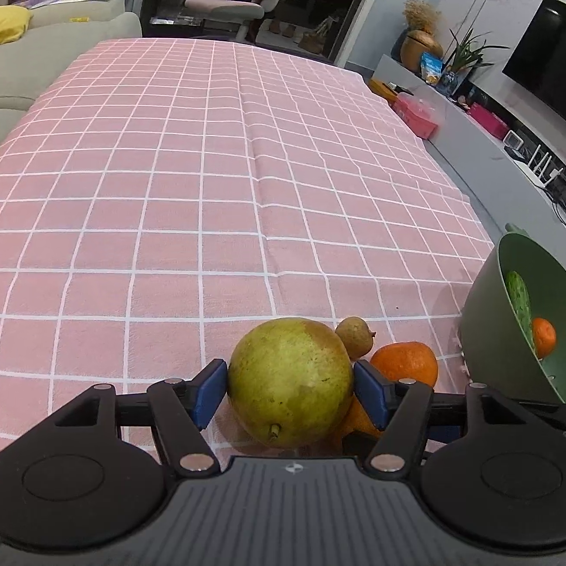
[request] Can you estimate how wide the big green pear at (291, 383) actually is?
[reply] 5.3 cm or so.
[request] distance from camera to the pink checked cloth at (205, 195)?
[reply] Estimated at 26.5 cm.
[request] Please compare the low TV bench at (487, 144) and the big green pear at (291, 383) and say which is nearer to the camera.
[reply] The big green pear is nearer the lens.
